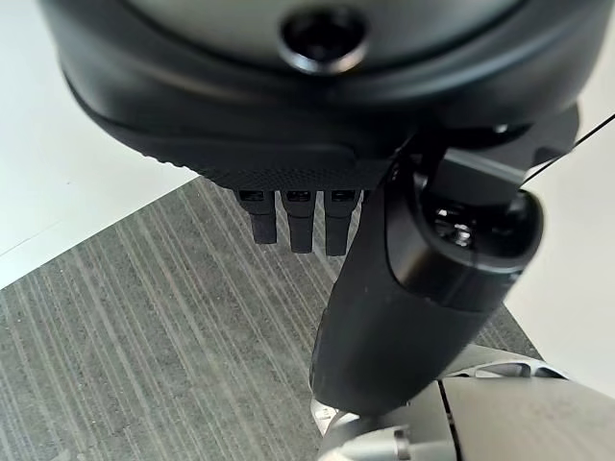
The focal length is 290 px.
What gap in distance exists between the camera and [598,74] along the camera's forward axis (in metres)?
0.235

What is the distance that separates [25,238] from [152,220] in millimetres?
206

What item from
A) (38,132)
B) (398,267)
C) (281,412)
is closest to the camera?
(398,267)

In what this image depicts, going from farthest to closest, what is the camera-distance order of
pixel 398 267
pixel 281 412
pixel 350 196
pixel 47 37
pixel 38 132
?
pixel 281 412 → pixel 38 132 → pixel 47 37 → pixel 350 196 → pixel 398 267

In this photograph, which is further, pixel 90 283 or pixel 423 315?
pixel 90 283

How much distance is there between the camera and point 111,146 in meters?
0.452

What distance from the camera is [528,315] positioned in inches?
19.77

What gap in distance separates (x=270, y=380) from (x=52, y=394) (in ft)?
1.458

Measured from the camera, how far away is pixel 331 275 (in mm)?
581

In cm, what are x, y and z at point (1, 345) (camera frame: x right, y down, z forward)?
(-66.9, 21.2, 59.7)

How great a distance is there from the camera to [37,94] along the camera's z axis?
337mm

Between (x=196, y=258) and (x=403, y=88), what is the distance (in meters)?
0.613

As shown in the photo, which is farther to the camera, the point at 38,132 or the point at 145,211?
the point at 145,211

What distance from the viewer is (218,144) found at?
60 mm

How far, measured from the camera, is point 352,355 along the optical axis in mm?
84

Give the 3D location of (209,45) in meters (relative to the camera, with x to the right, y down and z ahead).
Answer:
(-0.018, -0.032, 0.047)

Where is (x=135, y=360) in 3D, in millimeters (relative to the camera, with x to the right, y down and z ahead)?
(-370, 232, 581)

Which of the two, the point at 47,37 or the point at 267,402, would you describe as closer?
the point at 47,37

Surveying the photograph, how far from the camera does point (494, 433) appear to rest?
0.099m

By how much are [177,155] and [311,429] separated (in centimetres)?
60.0

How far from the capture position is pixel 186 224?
1.994 ft

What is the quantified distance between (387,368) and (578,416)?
0.079 meters

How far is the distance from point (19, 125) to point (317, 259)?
468mm
